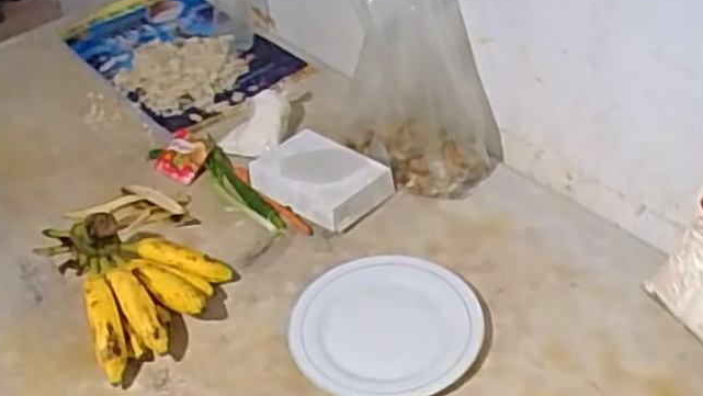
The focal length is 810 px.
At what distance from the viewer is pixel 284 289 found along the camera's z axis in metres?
1.027

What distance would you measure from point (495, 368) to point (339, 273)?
23.0 cm

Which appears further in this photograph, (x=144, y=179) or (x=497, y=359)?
(x=144, y=179)

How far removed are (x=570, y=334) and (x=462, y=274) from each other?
155 millimetres

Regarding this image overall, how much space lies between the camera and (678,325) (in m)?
0.924

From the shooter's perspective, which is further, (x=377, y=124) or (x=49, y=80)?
(x=49, y=80)

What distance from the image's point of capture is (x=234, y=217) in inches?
44.95

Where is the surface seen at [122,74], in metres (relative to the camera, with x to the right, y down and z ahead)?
(-0.383, -0.204, 1.389)

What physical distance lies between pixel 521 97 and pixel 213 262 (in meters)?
0.476

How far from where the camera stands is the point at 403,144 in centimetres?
116.2

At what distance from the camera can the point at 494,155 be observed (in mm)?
1215

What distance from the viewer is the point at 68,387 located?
0.909 meters

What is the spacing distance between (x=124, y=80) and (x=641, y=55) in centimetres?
83.2

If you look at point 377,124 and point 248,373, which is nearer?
point 248,373

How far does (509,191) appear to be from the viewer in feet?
3.793

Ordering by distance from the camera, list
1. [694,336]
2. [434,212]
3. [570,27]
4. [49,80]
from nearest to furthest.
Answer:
[694,336], [570,27], [434,212], [49,80]

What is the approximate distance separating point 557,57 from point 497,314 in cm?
33.6

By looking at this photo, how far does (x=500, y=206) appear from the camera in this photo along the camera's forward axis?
3.721 feet

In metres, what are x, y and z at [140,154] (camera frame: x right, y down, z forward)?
(-0.322, -0.065, 1.260)

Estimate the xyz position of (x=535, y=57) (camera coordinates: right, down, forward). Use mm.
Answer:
(238, -179, 1065)

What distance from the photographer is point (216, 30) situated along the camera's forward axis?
1484 mm

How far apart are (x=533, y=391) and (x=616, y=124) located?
0.354 meters

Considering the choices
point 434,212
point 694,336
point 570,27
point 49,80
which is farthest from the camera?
point 49,80
